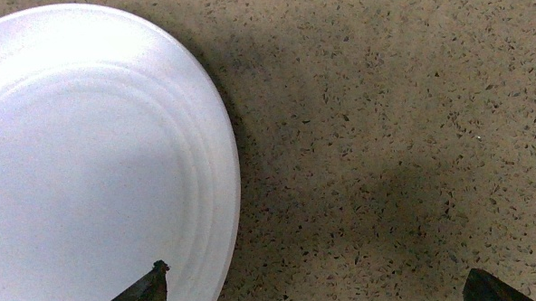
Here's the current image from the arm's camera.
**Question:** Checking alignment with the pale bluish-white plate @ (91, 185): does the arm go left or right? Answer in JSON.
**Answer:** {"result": "left"}

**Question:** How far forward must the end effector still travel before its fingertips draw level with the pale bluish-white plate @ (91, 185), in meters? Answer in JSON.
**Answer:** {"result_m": 0.092}

